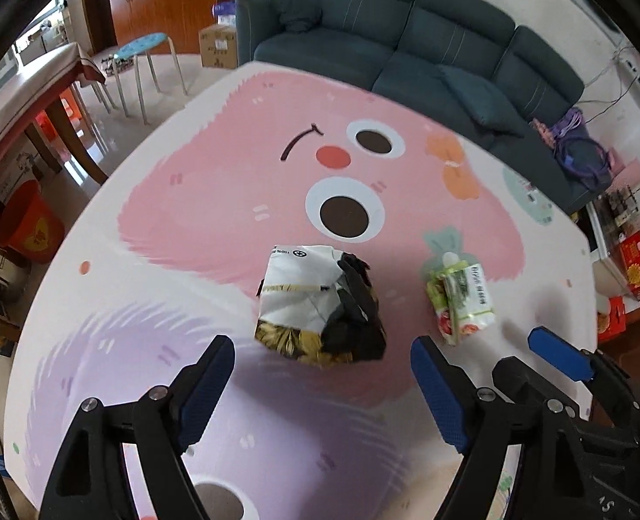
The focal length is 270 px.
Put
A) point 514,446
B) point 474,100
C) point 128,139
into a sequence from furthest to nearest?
point 128,139, point 474,100, point 514,446

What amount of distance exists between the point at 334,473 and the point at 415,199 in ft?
0.77

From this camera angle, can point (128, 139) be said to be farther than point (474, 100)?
Yes

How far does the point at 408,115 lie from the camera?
0.984ft

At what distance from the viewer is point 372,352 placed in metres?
0.13

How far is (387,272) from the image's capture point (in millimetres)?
198

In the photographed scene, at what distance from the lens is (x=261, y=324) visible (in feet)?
0.46

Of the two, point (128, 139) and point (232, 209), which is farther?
point (128, 139)

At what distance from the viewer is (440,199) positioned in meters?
0.24

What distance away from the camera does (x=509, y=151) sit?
87.9 centimetres

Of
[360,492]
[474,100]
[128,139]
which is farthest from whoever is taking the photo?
[128,139]

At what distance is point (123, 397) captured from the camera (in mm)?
128

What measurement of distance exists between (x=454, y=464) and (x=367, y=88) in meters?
1.19

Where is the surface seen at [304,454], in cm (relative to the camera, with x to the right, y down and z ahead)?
(-1.0, 12.3, 13.6)

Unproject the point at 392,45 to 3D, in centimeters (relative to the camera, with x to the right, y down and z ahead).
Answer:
(42.0, -125.1, 113.3)

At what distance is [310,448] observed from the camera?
0.14 m

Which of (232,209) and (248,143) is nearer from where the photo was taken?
(232,209)

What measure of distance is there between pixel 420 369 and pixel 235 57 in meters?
1.91

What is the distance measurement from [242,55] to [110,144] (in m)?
0.85

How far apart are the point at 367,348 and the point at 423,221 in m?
0.14

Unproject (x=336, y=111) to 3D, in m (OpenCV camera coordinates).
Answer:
(0.019, -0.173, 0.276)

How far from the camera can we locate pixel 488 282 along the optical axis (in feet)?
0.69

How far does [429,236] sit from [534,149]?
4.124ft
